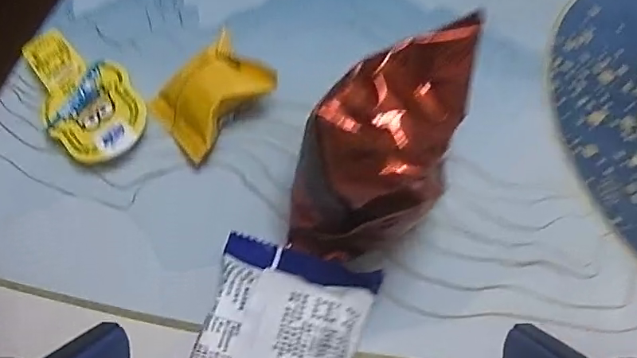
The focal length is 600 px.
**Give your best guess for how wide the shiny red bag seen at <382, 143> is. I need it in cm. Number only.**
5.1

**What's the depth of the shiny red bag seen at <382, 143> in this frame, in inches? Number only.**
7.7

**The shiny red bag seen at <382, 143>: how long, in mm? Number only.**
89

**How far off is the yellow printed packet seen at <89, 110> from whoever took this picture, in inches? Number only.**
11.4

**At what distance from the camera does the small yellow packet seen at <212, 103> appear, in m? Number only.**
0.264

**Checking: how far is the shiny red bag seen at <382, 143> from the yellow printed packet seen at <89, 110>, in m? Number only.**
0.171

